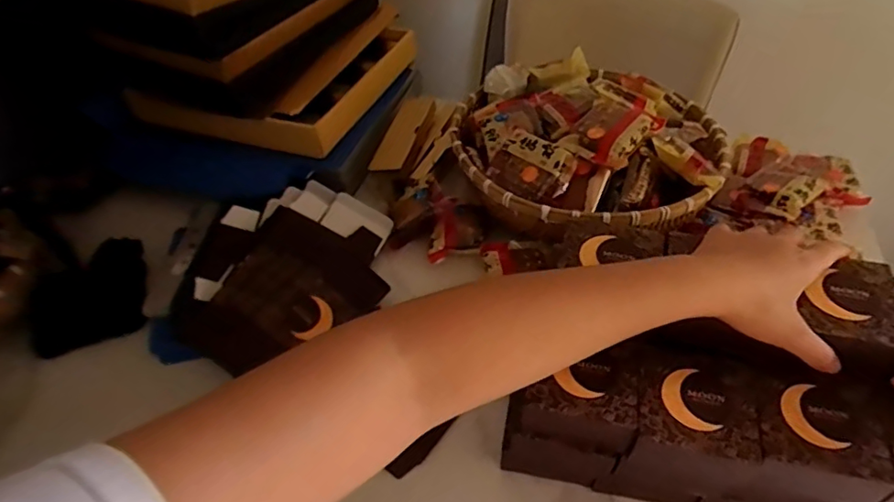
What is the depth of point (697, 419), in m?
0.40
